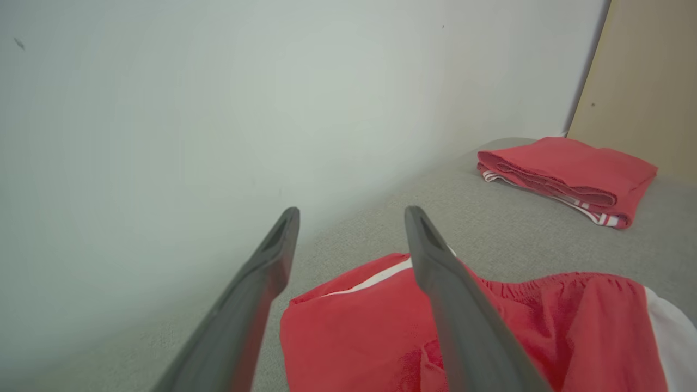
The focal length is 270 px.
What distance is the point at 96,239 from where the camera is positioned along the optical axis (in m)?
0.312

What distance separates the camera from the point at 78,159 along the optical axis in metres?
0.274

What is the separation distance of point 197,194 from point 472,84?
63.3 cm

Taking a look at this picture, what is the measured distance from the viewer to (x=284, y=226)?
0.096 meters

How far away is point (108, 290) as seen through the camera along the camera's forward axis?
1.112 ft

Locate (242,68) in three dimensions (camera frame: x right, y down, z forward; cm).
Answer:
(-13.7, -17.8, 33.5)

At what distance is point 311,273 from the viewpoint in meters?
0.273

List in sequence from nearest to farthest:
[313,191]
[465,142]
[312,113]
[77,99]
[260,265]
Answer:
[260,265] → [77,99] → [312,113] → [313,191] → [465,142]

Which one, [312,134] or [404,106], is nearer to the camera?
[312,134]

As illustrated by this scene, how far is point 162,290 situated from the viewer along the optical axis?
383mm

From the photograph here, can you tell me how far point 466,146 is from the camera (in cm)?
71.0

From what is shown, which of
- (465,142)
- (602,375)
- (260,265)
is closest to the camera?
(260,265)

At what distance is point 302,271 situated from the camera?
279 millimetres

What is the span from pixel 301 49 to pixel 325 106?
89 mm

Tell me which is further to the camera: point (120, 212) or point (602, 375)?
point (120, 212)

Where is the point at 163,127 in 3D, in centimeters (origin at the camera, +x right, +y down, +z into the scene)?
(-22.4, -9.6, 31.0)

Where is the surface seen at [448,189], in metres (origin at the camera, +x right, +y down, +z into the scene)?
(0.147, -0.026, 0.384)

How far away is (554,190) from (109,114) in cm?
53.3

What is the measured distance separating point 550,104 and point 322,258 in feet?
3.610

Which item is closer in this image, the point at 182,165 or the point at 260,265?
the point at 260,265

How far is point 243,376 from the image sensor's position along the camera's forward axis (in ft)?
0.199

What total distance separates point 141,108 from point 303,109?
0.674ft

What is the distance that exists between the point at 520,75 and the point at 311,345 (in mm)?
895
